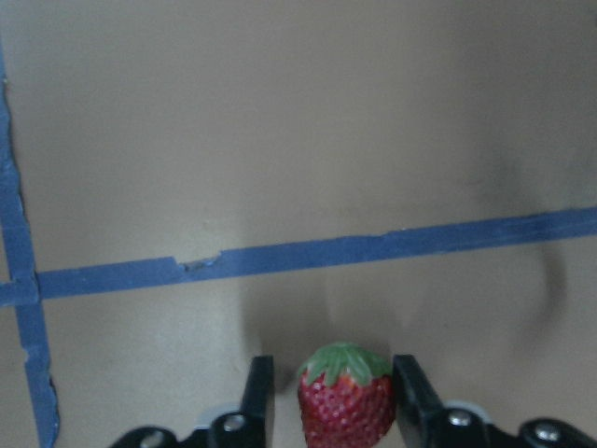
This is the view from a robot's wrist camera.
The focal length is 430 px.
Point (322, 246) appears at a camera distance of 6.0 inches.
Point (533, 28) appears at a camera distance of 5.8 inches.
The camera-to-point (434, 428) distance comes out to 4.4 inches.
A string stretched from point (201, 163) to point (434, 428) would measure 4.3 inches.
